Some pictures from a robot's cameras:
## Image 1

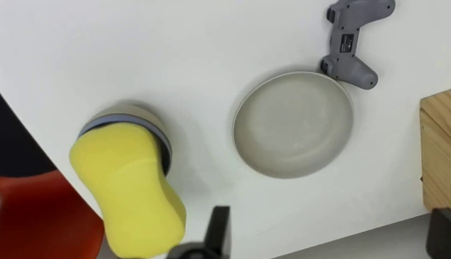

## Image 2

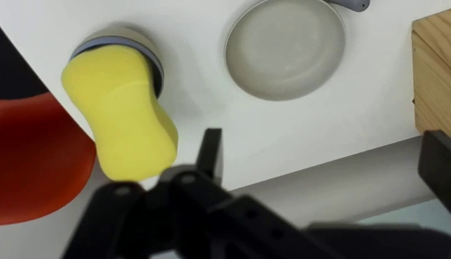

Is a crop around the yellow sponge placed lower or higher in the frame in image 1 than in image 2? lower
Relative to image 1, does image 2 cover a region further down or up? down
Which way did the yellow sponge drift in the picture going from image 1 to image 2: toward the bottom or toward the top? toward the top
